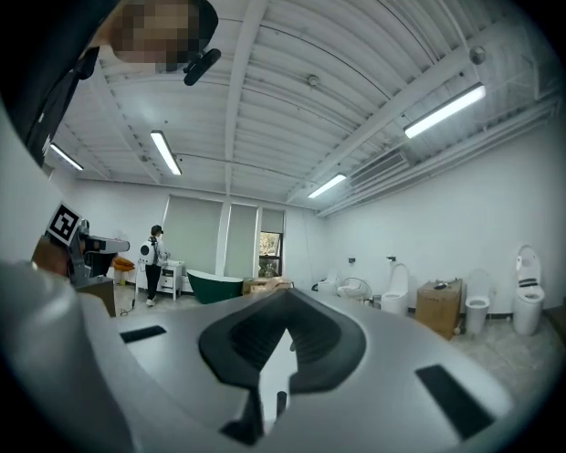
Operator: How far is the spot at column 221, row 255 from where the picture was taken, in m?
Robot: Close to 3.460 meters.
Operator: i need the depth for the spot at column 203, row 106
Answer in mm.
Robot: Approximately 1292 millimeters.
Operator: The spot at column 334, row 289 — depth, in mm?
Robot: It's about 3326 millimeters away.
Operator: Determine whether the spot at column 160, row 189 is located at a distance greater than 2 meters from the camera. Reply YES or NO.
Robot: YES
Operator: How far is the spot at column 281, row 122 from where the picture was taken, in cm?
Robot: Depth: 164.6 centimeters.
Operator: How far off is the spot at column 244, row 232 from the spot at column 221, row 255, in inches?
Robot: Around 35.0 inches, point to point.
